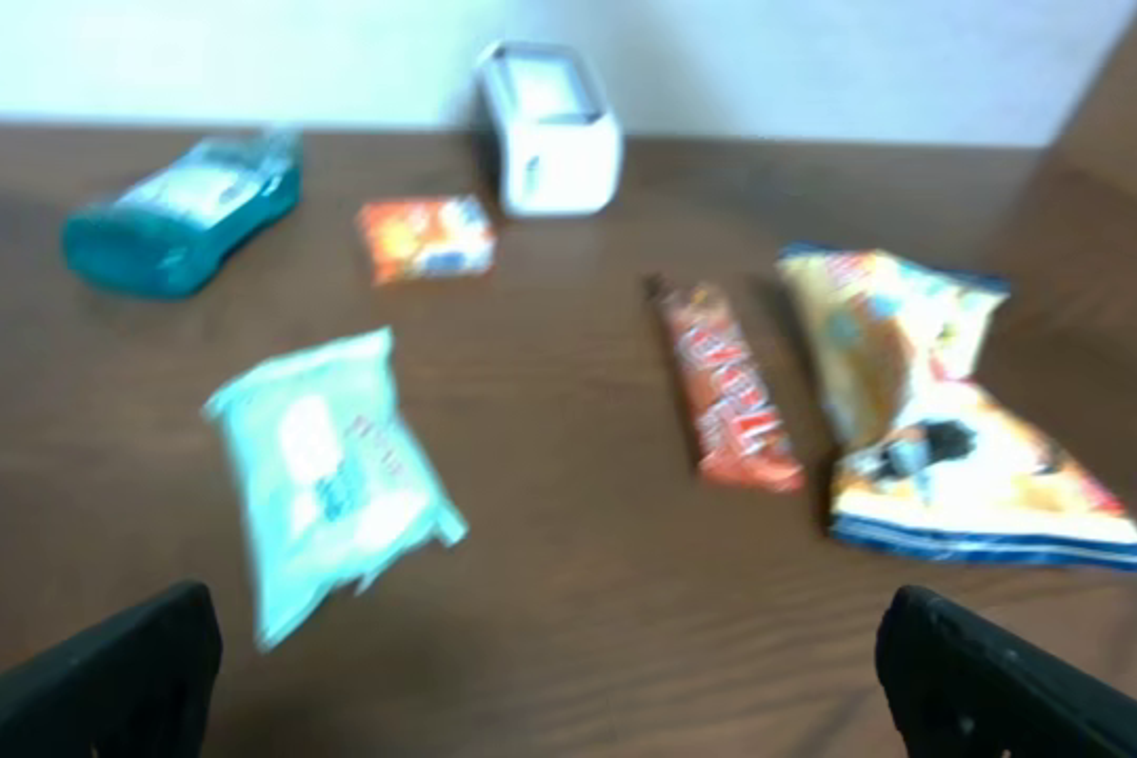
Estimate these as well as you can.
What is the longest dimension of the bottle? 150mm
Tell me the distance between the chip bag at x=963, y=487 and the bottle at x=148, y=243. 424mm
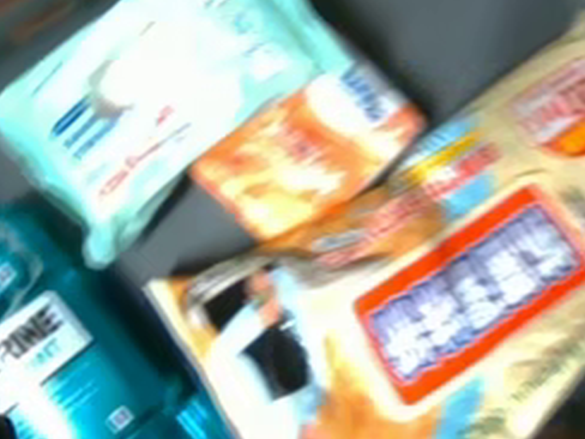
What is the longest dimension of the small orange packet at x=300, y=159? 75mm
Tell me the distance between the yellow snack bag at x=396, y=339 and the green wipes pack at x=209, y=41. 120mm
